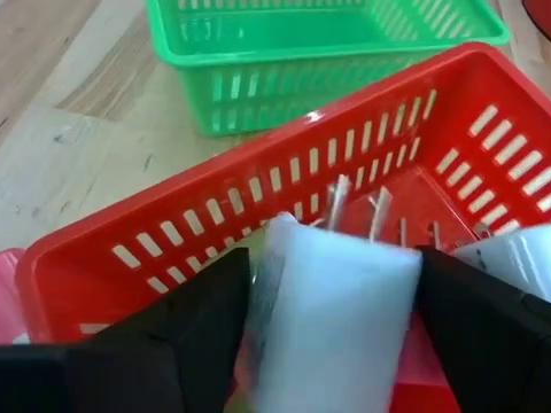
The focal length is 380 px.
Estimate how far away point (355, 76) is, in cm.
15.8
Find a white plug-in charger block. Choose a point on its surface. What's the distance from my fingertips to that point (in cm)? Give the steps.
Where the fingertips would meet: at (343, 269), depth ≈ 10.9 cm
White plug-in charger block: at (335, 281), depth ≈ 9.2 cm
Ahead = object depth − fingertip depth = 9.2 − 10.9 = -1.7 cm
Right of the fingertips ≈ -0.3 cm
Down from the fingertips ≈ 0.0 cm
Distance = √(ahead² + right² + down²) = √((-1.7)² + (-0.3)² + 0.0²) = 1.7 cm
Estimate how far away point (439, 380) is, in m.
0.102
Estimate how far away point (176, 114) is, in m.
0.180
